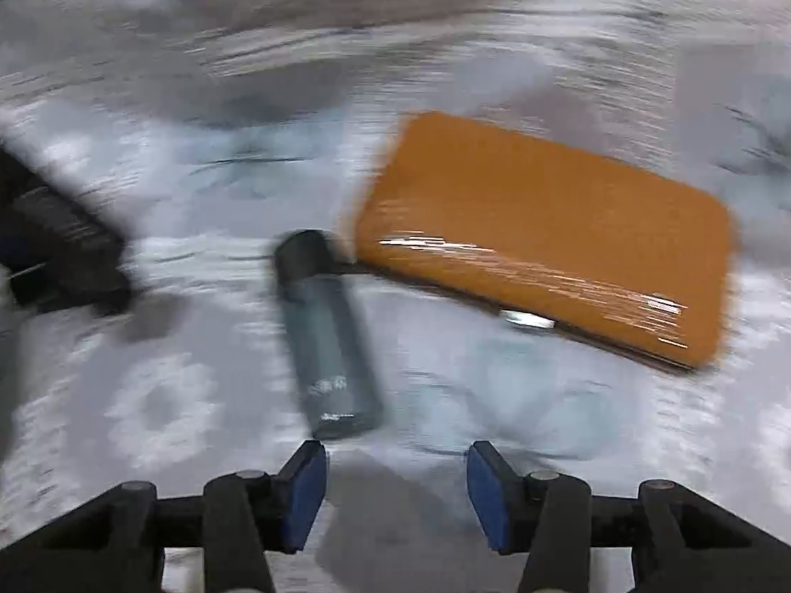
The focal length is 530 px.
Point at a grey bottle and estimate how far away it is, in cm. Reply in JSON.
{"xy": [330, 340], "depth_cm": 17.5}
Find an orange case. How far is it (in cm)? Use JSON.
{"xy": [549, 234], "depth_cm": 18.1}
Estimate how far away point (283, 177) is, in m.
0.23
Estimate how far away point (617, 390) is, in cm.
17.0
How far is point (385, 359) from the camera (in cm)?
18.3
